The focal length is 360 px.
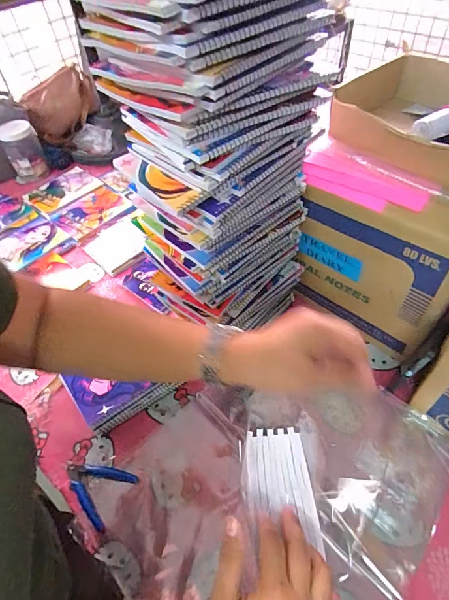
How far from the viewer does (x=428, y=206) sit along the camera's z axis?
0.487m

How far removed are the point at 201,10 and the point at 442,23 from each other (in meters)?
1.592

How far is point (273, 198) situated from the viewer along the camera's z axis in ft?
1.693

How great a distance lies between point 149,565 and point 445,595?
390 millimetres

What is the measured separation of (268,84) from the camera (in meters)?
0.389

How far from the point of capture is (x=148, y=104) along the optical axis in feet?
1.245

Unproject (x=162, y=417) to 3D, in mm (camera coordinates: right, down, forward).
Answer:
(-108, 206, 640)

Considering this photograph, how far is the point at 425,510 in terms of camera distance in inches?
21.01

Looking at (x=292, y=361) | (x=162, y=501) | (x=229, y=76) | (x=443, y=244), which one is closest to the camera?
(x=292, y=361)

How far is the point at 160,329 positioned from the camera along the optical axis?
0.343 meters

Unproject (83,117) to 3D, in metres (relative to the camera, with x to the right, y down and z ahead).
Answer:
(-0.474, -0.613, 1.229)

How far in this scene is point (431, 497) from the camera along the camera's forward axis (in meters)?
0.545

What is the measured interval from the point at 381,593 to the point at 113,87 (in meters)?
0.700

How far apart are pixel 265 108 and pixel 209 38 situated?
0.107 m

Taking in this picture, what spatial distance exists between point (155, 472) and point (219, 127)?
511 mm

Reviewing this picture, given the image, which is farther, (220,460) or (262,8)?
(220,460)

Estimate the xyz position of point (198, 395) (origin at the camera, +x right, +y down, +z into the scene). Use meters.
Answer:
(-0.047, 0.174, 0.667)

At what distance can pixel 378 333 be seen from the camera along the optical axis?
680mm

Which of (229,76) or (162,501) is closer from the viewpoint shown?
(229,76)

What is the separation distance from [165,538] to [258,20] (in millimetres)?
647

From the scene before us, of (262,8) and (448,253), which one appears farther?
(448,253)

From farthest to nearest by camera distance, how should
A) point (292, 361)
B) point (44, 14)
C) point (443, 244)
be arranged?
point (44, 14)
point (443, 244)
point (292, 361)

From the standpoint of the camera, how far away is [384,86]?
66.1 cm
